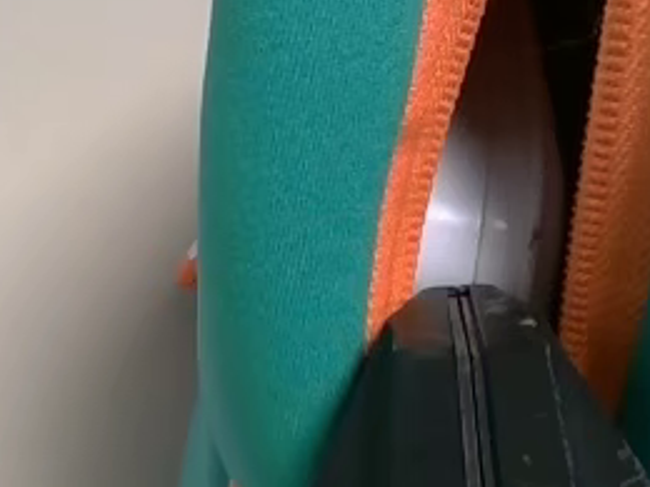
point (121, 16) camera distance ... 45.5 cm
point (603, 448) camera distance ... 8.5 cm
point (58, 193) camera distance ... 35.1 cm
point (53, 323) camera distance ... 30.4 cm
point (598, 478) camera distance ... 8.1 cm
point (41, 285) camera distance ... 31.5 cm
